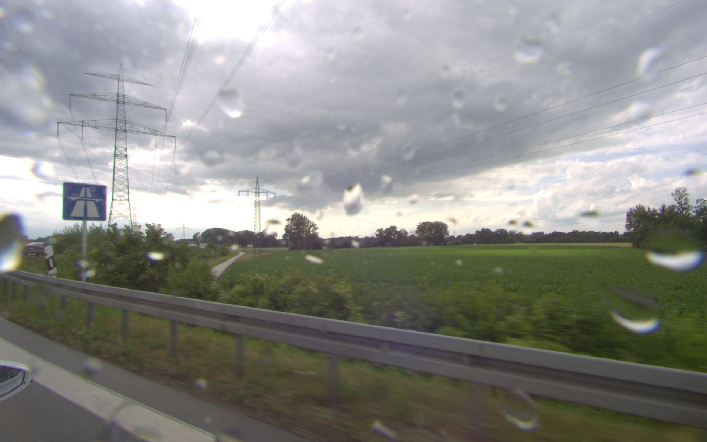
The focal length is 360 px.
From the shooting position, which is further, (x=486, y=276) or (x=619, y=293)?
(x=486, y=276)

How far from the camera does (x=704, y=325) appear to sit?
16420 mm

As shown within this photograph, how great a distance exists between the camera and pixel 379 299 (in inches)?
981

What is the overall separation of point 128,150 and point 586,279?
144 ft

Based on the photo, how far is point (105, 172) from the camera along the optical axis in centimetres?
888

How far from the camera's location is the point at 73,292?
255 inches

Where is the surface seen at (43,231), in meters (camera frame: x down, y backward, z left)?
(0.08, -7.82, 6.71)

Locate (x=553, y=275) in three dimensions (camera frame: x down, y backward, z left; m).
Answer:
(5.36, -42.17, -23.27)

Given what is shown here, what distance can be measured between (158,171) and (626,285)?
3838 cm

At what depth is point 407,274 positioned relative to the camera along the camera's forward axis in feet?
147

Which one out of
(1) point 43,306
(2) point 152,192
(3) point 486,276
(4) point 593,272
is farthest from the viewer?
(4) point 593,272

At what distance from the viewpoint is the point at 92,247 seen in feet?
28.5

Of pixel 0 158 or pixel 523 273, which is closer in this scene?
pixel 0 158

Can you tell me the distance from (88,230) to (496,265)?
60.5 metres

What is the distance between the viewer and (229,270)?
5628cm

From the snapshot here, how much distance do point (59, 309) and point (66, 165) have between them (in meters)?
3.24

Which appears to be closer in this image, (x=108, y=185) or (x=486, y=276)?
(x=108, y=185)

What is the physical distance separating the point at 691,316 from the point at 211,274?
23.4 meters

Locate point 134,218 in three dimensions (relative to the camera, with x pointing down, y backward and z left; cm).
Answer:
(-22, -897, 544)

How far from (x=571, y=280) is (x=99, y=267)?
39192 millimetres

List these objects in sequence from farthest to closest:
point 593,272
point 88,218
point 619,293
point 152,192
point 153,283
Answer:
1. point 593,272
2. point 619,293
3. point 153,283
4. point 152,192
5. point 88,218

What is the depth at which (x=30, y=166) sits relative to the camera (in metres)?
7.26

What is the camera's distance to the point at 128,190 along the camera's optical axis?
8.90m
